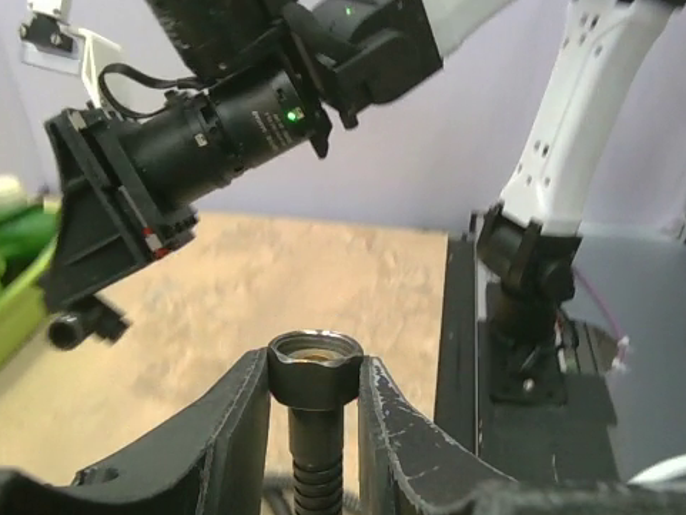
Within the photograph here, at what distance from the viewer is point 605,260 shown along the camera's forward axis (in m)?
0.73

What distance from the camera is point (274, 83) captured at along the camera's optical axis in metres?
0.32

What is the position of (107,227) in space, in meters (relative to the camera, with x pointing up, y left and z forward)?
(0.018, 0.142, 0.336)

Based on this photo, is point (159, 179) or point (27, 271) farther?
point (27, 271)

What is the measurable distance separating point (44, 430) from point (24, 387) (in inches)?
2.72

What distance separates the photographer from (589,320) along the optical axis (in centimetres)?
62.3

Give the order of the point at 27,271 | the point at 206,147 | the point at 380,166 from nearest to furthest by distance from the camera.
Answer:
the point at 206,147 < the point at 27,271 < the point at 380,166

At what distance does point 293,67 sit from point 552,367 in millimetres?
392

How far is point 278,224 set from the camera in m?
0.84

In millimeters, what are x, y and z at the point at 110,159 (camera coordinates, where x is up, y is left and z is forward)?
(56, 132, 318)

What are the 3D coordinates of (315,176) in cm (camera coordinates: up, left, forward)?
(12.6, 4.2, 86.9)

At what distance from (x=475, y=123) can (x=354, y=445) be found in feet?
1.62

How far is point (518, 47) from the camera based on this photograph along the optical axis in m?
0.72

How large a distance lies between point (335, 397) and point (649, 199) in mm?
785

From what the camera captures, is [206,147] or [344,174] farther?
[344,174]

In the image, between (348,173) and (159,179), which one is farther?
(348,173)

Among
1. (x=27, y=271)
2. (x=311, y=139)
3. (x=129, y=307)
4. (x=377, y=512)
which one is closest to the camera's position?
(x=377, y=512)

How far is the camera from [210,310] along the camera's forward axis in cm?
65.2

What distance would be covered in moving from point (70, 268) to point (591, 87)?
1.337 ft

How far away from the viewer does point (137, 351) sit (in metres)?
0.59

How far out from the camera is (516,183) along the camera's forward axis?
1.665ft

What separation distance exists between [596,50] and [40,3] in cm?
39.0

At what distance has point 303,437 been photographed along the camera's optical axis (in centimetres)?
13.7
